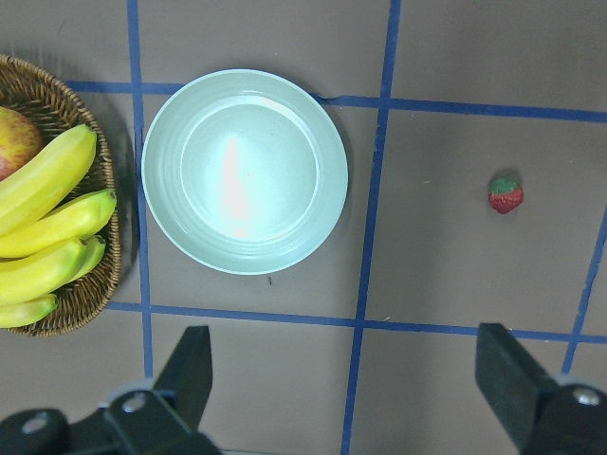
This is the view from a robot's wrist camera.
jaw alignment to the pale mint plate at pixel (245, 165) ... 8.3cm to the left, then 3.9cm up
